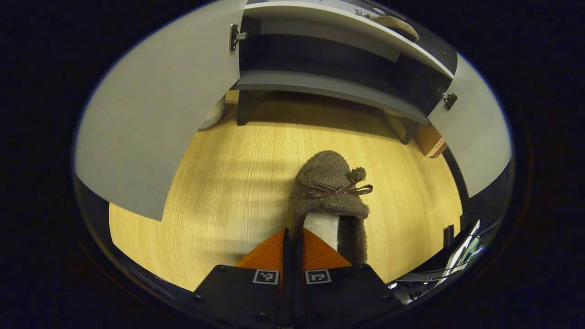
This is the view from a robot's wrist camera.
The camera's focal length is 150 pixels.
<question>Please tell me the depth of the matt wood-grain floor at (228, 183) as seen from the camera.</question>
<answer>0.229 m</answer>
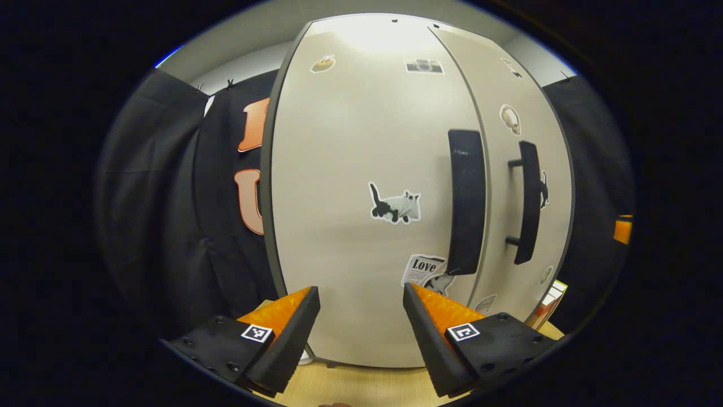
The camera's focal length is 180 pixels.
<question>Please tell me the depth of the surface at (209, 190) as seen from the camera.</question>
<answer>0.710 m</answer>
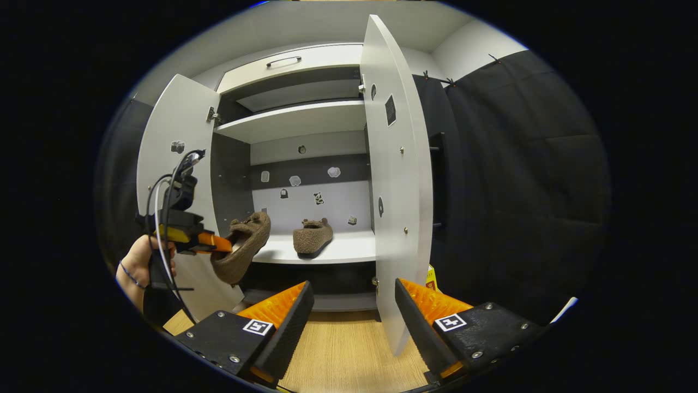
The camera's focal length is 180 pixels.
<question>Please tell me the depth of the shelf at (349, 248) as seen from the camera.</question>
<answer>0.494 m</answer>
